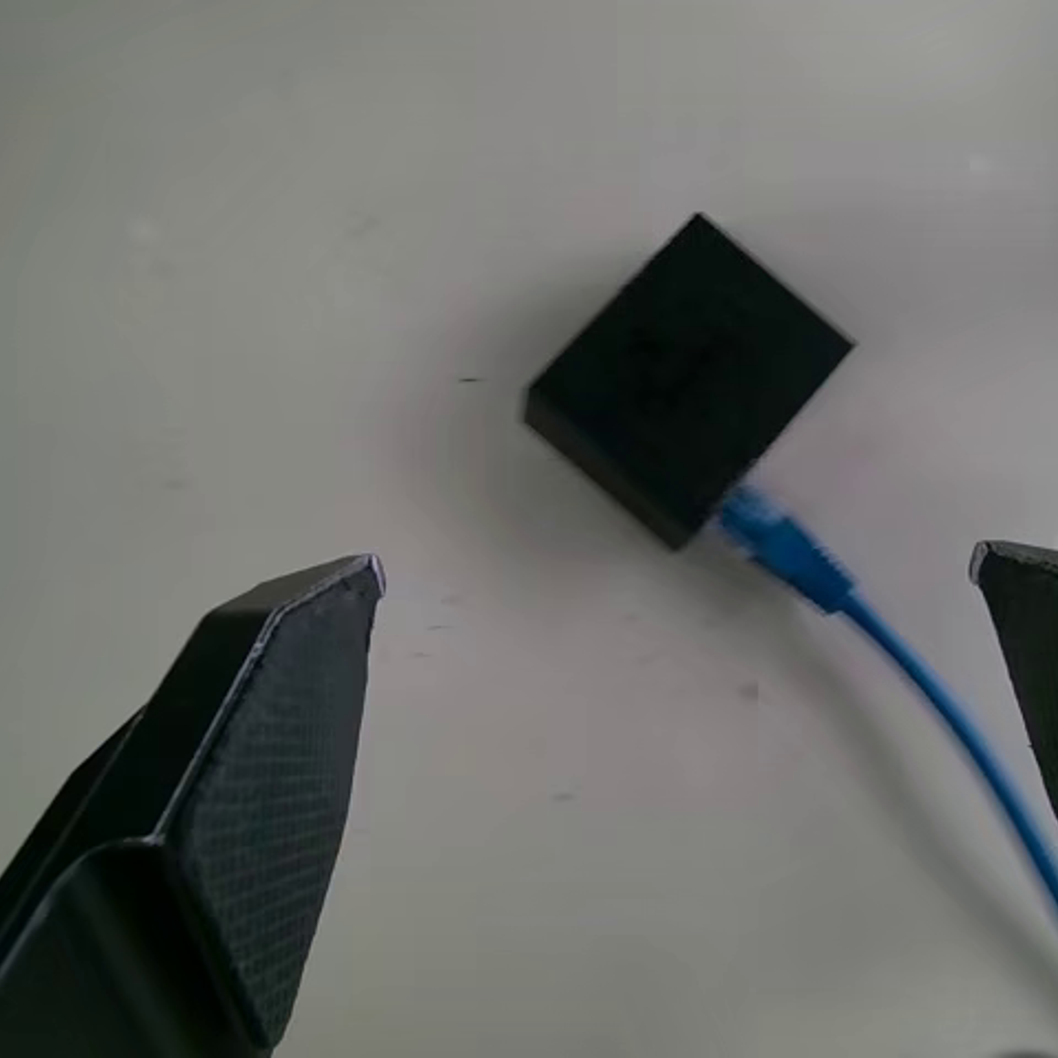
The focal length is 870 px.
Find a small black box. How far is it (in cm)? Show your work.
Position in the image: (673, 391)
Opposite edges: (596, 479), (772, 276)
Span in pixels = √((772 - 596)² + (479 - 276)²) = 269 px
Actual span ≈ 5.8 cm
Distance = focal length · actual span / span in pixels = 870 · 5.8 / 269 = 18.8 cm
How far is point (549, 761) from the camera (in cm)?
17.0
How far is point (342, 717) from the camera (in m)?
0.087
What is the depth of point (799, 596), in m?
0.186
